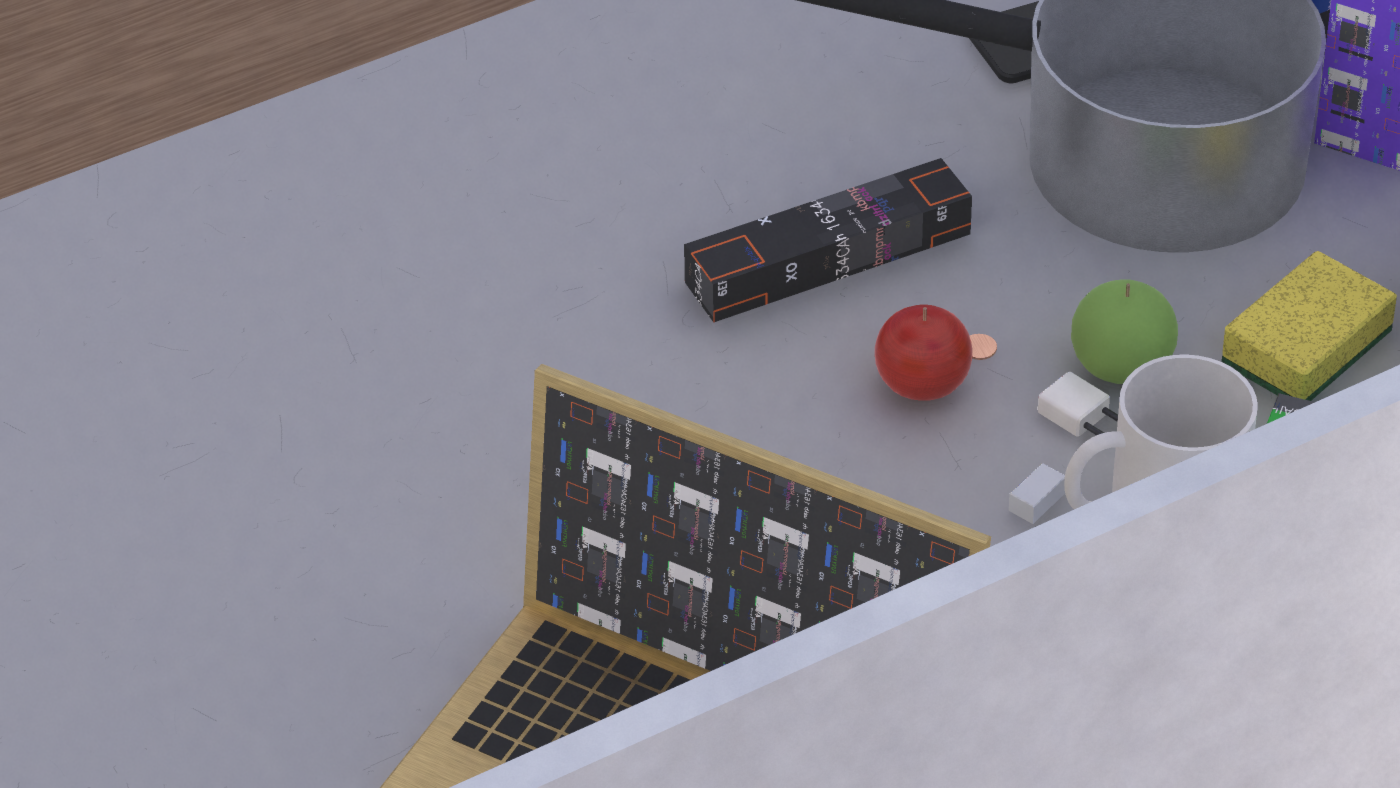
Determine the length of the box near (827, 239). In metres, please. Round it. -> 0.2 meters
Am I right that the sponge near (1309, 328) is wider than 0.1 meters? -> no
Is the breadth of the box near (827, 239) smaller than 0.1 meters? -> yes
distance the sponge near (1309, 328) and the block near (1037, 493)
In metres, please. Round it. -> 0.2 meters
